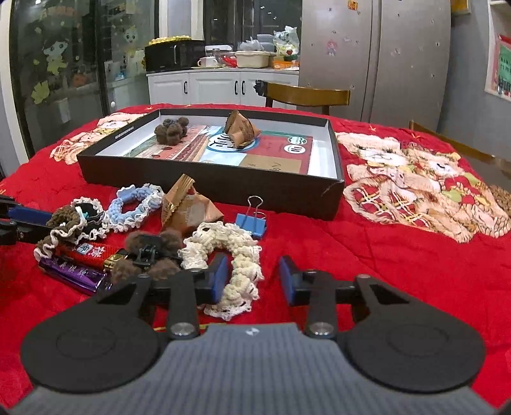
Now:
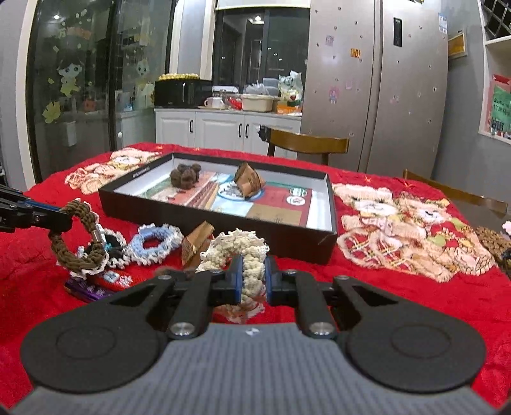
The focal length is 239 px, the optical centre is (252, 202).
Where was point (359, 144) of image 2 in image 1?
[360, 97]
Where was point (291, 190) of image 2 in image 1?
[289, 138]
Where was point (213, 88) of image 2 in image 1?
[206, 48]
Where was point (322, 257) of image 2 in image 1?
[326, 208]
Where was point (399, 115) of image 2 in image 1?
[401, 68]
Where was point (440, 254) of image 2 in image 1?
[457, 211]
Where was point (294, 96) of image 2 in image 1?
[290, 51]
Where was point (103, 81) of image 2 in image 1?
[91, 54]
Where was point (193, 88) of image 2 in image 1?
[185, 49]
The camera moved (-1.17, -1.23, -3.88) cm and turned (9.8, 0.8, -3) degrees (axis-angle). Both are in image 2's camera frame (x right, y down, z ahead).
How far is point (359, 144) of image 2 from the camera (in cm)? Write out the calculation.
Match in image 1: (360, 97)
Lens distortion: too large to triangulate
Depth: about 131.3 cm
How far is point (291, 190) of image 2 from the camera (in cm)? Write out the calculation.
Match in image 1: (289, 138)
Lens distortion: small
With the camera's turn undone = (289, 138) rotated by (-9.8, -0.8, 3) degrees = (287, 182)
Disparity in y = 182 - 190 = -8 px, too small to triangulate
Depth: about 41.4 cm
